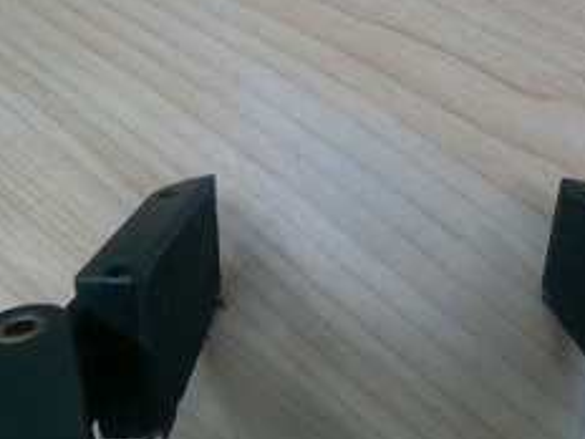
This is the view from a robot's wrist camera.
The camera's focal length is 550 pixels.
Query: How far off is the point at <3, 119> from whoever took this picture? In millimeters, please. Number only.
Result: 127
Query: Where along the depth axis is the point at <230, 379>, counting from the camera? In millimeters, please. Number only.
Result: 98
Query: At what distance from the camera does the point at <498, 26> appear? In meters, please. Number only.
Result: 0.130
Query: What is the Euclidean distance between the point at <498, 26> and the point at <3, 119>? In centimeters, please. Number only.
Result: 11.9
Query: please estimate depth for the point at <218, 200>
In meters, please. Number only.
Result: 0.114
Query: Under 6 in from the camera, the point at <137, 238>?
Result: Yes
